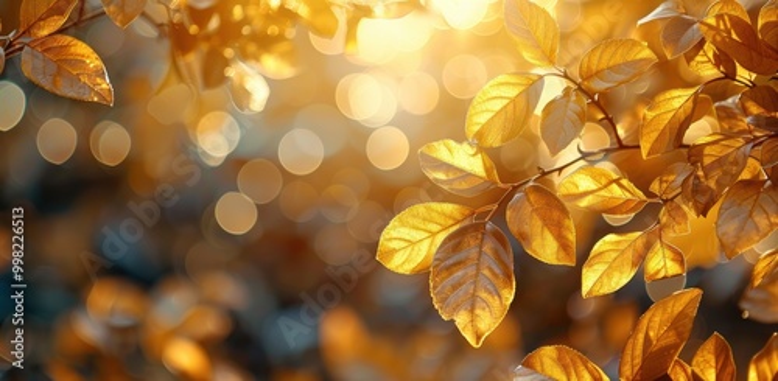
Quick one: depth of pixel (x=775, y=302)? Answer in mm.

688 mm

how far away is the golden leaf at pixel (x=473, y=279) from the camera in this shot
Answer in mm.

652 mm

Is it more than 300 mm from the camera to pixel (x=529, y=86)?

yes

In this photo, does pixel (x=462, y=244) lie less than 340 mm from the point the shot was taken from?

no

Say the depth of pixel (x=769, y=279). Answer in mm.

674 mm

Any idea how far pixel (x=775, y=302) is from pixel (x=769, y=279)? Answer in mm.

21 mm

